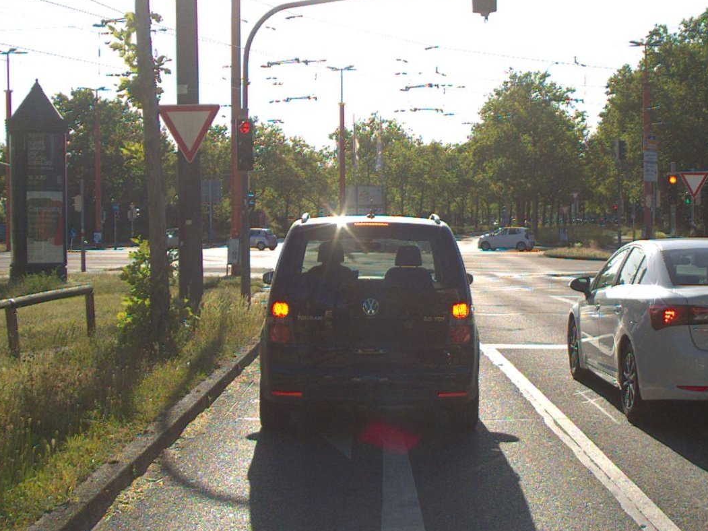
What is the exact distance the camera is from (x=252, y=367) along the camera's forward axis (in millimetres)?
12218

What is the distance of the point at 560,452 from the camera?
302 inches

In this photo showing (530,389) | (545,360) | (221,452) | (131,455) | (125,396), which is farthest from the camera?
(545,360)

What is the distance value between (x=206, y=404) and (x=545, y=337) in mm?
7906

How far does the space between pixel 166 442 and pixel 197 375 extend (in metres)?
2.96

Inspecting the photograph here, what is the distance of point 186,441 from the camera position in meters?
8.01

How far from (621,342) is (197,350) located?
500cm

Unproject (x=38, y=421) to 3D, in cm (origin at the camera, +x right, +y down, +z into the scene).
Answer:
(-210, 99, 732)

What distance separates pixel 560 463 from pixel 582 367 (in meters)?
4.17

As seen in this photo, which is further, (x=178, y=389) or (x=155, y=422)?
(x=178, y=389)

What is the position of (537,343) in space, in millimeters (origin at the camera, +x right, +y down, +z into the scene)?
(2545, 1029, 15062)

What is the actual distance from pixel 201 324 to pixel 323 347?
20.4 feet

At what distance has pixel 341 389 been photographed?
7.99 m

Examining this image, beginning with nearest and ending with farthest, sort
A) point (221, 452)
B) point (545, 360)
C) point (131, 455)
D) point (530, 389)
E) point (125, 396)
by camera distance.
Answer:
point (131, 455), point (221, 452), point (125, 396), point (530, 389), point (545, 360)

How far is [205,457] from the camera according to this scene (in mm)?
7590

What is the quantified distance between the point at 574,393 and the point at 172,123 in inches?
263

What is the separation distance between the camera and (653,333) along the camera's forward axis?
338 inches

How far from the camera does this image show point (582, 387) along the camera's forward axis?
1093cm

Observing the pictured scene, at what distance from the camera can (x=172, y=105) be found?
48.4 feet

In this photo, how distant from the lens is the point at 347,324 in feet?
26.5

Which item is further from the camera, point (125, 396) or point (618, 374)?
point (618, 374)

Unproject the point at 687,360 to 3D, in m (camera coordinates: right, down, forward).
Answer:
(2.51, 0.68, 8.17)

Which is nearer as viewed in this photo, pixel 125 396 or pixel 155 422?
pixel 155 422
